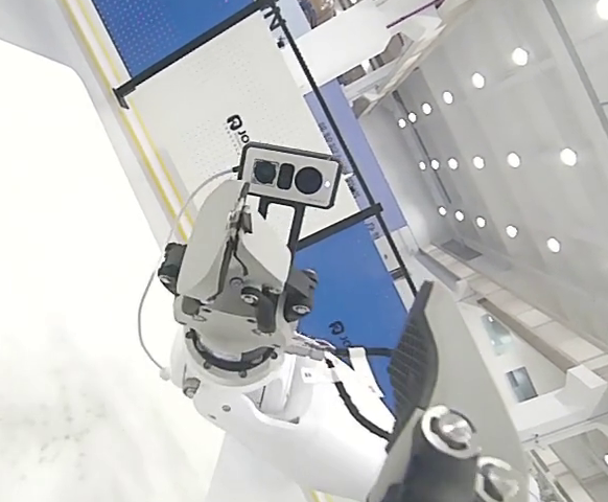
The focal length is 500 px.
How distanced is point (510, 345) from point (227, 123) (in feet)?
16.925

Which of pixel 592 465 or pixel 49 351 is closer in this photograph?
pixel 49 351

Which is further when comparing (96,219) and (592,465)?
(592,465)

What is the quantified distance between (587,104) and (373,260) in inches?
123.47

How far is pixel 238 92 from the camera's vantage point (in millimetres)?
3200

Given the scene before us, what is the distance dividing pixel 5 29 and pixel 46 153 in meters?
2.005

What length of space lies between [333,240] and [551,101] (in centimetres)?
343.7

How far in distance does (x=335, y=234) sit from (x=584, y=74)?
3.228 metres

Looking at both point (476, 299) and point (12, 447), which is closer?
point (12, 447)

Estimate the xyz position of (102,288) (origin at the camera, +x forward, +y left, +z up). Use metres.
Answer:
(0.522, 0.219, -0.041)

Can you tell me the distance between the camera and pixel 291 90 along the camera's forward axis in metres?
3.187

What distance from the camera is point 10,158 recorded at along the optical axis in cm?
43.8

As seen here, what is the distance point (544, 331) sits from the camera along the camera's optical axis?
6555 mm

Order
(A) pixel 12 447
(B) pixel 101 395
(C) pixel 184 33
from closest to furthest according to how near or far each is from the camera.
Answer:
(A) pixel 12 447, (B) pixel 101 395, (C) pixel 184 33

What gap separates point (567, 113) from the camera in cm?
541.8

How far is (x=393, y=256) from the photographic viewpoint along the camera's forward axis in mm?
3325

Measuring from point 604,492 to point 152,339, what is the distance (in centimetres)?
705.2

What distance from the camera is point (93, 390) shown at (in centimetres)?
42.6

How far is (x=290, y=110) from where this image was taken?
3198 millimetres

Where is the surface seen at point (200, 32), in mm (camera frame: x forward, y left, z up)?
(3159, 649, 1402)

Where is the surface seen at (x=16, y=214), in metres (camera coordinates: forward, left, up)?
(0.413, 0.260, 0.034)

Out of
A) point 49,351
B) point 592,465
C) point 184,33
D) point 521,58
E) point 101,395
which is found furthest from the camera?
point 592,465

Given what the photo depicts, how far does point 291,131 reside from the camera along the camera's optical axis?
3.210 m
